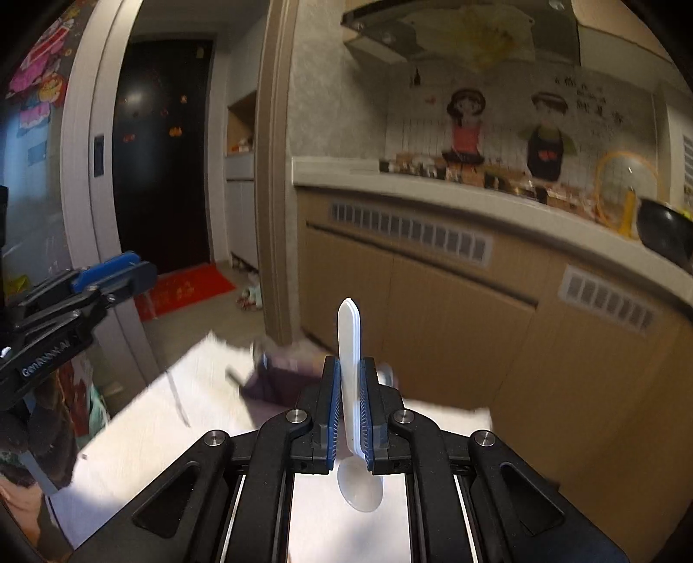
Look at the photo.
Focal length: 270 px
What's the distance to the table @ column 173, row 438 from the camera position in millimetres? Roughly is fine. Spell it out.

Three hundred eight millimetres.

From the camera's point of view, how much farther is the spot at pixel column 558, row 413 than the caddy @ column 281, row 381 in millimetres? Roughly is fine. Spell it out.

One hundred fifty-eight millimetres.

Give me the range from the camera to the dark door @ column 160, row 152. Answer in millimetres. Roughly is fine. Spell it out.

One thousand five hundred seventy-five millimetres.

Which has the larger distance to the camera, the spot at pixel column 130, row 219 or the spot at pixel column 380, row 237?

The spot at pixel column 130, row 219.

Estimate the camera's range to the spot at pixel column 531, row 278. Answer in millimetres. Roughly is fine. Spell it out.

Five hundred eighteen millimetres.

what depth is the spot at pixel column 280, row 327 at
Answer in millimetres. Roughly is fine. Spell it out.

One thousand two hundred fifty-five millimetres.

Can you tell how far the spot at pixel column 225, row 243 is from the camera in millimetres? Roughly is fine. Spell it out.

Two thousand two hundred forty-seven millimetres.

